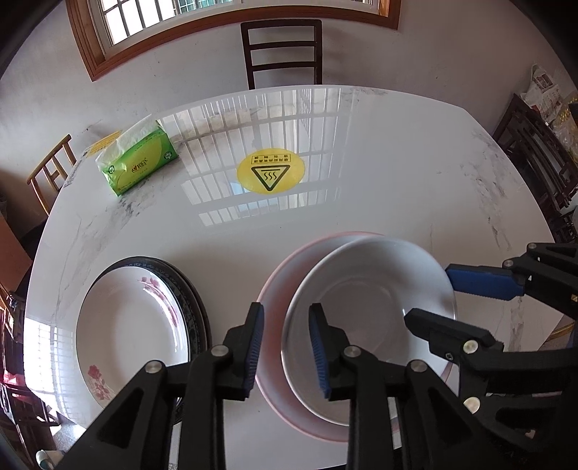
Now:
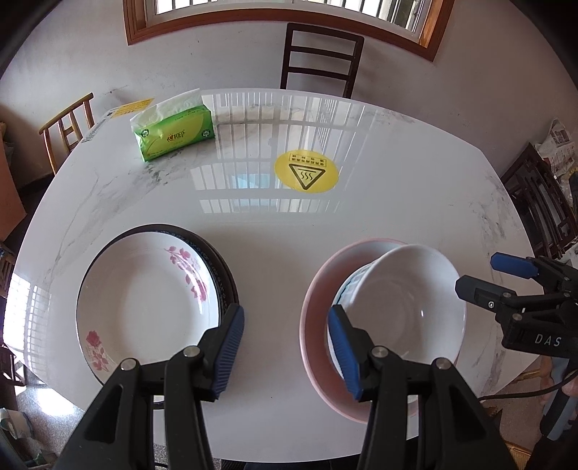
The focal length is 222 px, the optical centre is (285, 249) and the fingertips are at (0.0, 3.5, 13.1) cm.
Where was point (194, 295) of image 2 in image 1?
[168, 321]
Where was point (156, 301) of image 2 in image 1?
[141, 330]
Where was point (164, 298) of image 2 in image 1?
[147, 326]
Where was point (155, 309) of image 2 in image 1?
[141, 338]
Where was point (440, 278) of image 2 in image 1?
[414, 270]
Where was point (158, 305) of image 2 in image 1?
[143, 334]
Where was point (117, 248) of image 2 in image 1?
[100, 287]
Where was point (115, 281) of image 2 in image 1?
[104, 317]
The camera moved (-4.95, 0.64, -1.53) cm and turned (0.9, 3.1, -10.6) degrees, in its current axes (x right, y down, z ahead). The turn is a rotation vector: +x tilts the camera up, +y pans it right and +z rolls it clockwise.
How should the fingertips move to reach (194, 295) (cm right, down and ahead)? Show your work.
Match in image 1: (168, 321)
Lens distortion: too large to triangulate
Depth by eye ≈ 20.2 cm
Right of the camera ≈ -8.9 cm
Down from the camera ≈ 4.5 cm
From the fingertips = (right, down, depth) − fingertips = (-8.9, 4.5, 20.2) − (0.0, 3.5, 13.1) = (-8.9, 1.0, 7.1) cm
Would closing now pinch that exact spot? no
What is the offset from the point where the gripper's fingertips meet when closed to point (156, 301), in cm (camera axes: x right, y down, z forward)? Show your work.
Match in image 1: (141, 330)
Lens distortion: too large to triangulate
Depth by eye ≈ 20.6 cm
Right of the camera ≈ -13.9 cm
Down from the camera ≈ 5.6 cm
From the fingertips = (right, down, depth) − fingertips = (-13.9, 5.6, 20.6) − (0.0, 3.5, 13.1) = (-13.9, 2.1, 7.5) cm
Would closing now pinch that exact spot? no
